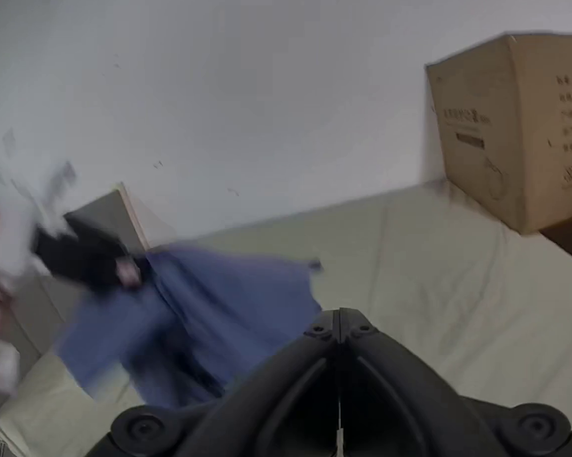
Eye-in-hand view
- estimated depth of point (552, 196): 47 cm
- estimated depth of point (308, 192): 120 cm
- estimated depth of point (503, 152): 55 cm
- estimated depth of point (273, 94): 106 cm
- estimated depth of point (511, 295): 40 cm
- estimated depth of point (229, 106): 111 cm
